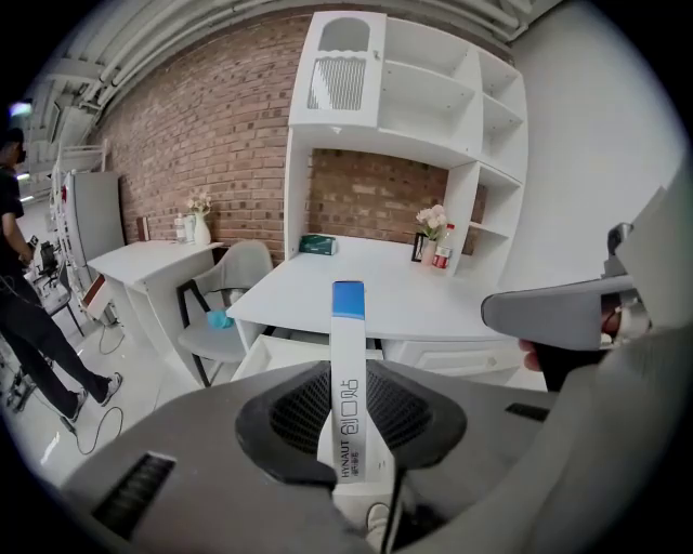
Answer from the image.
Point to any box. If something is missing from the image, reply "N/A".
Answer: (348, 368)
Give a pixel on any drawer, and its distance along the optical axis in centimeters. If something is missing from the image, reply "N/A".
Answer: (285, 354), 42.8 cm
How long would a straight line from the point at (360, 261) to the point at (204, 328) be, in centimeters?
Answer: Around 82.6 cm.
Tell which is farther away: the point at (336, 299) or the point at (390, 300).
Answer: Looks like the point at (390, 300).
